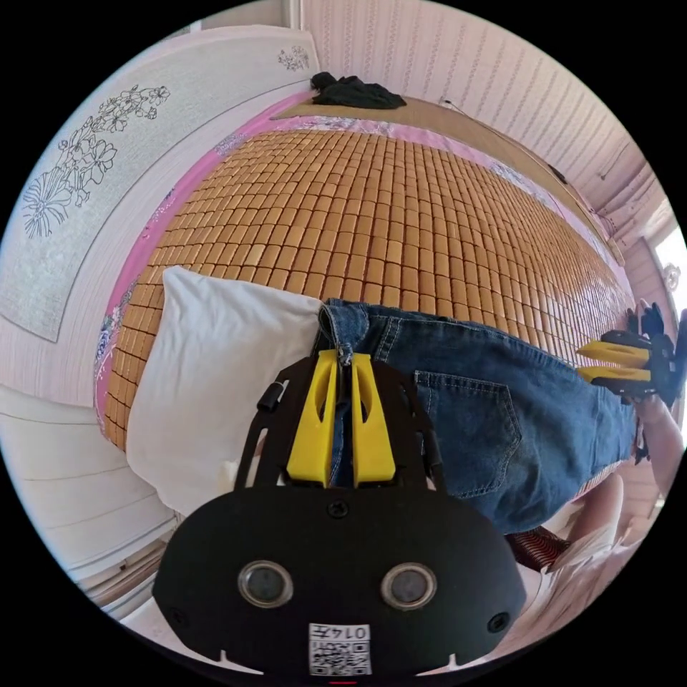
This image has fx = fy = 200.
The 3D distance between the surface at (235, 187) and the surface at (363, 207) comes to 27.3 cm.
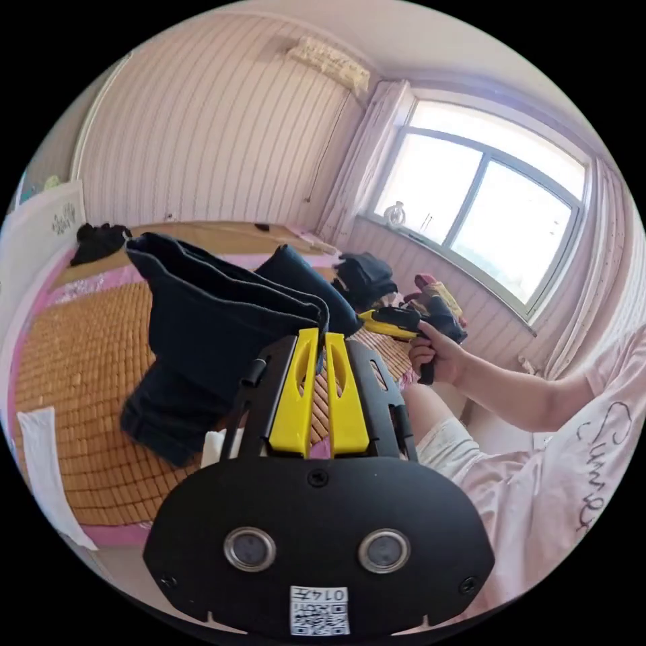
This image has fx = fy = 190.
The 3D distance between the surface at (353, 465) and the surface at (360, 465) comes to 0.2 cm.
